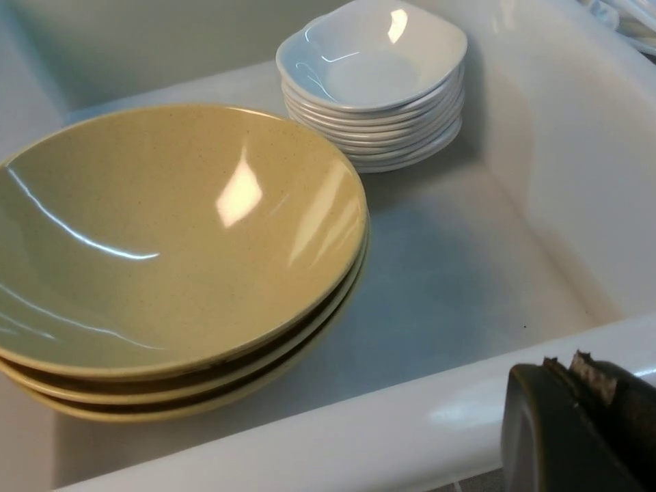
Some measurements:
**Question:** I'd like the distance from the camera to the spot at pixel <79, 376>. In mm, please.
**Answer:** 257 mm

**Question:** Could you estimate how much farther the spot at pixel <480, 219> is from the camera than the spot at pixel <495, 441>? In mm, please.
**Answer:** 255 mm

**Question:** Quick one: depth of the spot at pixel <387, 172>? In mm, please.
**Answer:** 505 mm

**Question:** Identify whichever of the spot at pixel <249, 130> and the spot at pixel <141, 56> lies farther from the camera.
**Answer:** The spot at pixel <141, 56>

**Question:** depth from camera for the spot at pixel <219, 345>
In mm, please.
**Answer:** 358 mm

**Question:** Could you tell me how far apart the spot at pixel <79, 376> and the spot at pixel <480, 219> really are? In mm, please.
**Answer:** 307 mm

